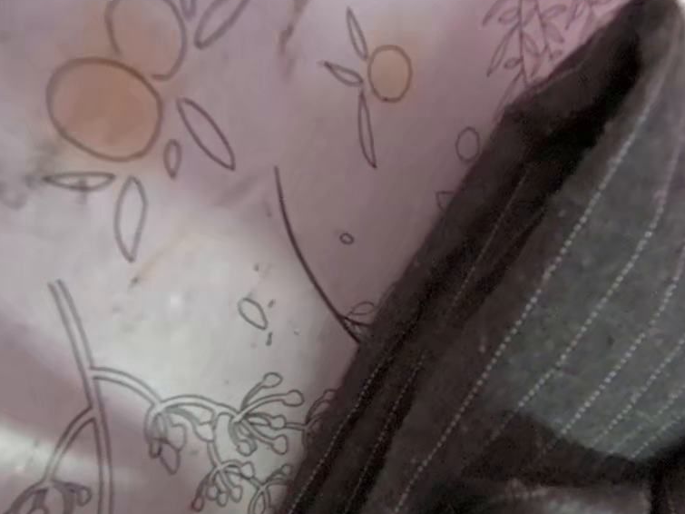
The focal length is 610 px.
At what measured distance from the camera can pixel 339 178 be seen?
0.329ft

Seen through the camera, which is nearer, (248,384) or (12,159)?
(12,159)

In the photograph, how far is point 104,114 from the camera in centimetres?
7.9

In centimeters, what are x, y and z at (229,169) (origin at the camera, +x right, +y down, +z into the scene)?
(-1.5, -1.1, 9.0)

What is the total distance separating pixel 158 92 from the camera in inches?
3.21

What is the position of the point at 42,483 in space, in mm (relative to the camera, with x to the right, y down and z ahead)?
(-42, 31, 91)

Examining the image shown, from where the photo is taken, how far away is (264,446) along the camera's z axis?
0.11 meters

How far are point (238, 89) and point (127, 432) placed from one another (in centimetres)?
5.0

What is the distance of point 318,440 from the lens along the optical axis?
0.12 meters

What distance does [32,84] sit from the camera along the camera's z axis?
7.4 cm

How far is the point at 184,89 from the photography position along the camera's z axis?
0.08 m

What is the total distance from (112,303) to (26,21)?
34mm

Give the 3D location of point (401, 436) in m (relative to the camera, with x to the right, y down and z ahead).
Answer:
(0.011, 0.031, 0.107)

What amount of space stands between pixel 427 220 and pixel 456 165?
1.1 centimetres

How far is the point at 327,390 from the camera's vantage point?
0.12 metres

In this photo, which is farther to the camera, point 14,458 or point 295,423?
point 295,423

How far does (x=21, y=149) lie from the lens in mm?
76

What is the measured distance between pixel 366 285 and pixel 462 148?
0.097 feet

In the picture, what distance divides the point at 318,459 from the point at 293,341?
0.090 ft

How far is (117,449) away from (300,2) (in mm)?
67

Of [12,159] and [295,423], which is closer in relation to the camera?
[12,159]
